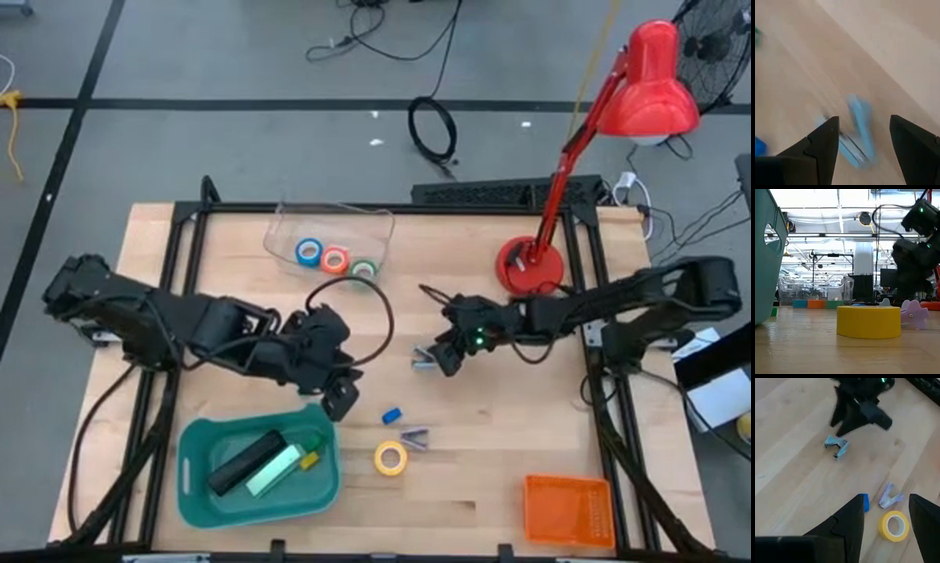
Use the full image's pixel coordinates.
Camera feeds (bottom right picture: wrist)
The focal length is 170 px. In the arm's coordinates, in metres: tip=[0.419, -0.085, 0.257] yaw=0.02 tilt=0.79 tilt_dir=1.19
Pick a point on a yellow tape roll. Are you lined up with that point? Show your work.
Yellow tape roll: at (893, 526)
Going straight down, the gripper lands at: (827, 523)
Gap right in the picture: about 0.141 m
Gap up in the picture: about -0.004 m
Picture right, in the arm's axes = (cos(yaw), sin(yaw)) = (cos(0.02), sin(0.02)) = (1.000, 0.020)
Picture up, in the arm's axes = (-sin(yaw), cos(yaw)) = (-0.020, 1.000)
Move = gap right * picture right + gap up * picture up = 0.141 * (1.000, 0.020) + (-0.004) * (-0.020, 1.000) = (0.141, -0.001) m
Goal = tip + move = (0.419, -0.085) + (0.141, -0.001) = (0.560, -0.086) m
Length of the move = sqrt(0.141^2 + (-0.001)^2) = 0.141 m
Lined up (within 0.02 m)? 0.141 >= 0.02, so no
